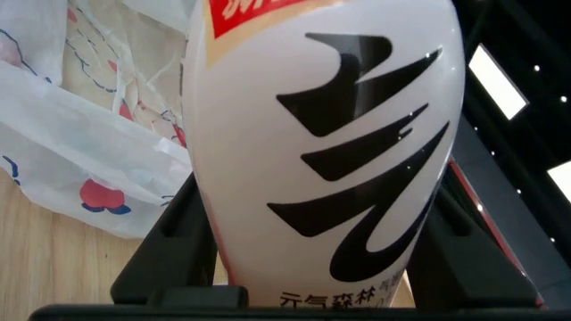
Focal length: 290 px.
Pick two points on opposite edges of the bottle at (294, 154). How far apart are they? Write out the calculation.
Real size ≈ 6.0 cm
Edges: (190, 154), (449, 154)
Size in pixels = 449 − 190 = 259 px
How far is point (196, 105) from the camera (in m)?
0.063
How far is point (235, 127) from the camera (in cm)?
6.0
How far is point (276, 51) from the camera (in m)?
0.054
